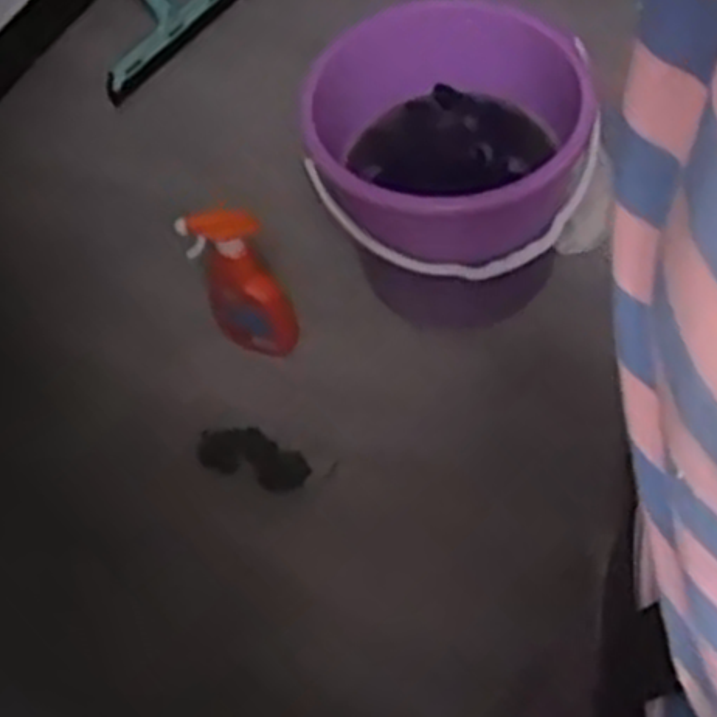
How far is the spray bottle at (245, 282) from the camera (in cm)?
138.8
